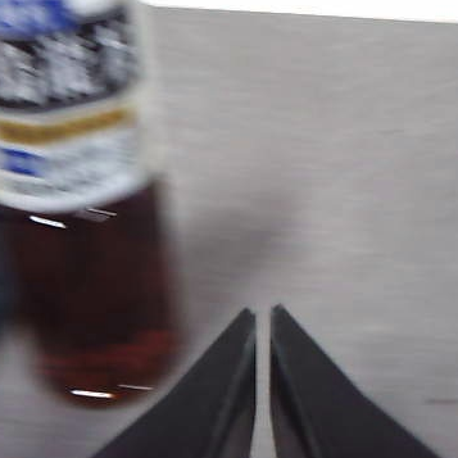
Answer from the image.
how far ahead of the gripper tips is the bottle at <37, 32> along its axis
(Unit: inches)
That'd be 2.7 in.

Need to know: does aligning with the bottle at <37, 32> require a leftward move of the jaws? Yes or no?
yes

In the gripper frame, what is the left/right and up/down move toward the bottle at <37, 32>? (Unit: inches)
Move 2.6 in left and 2.1 in up.

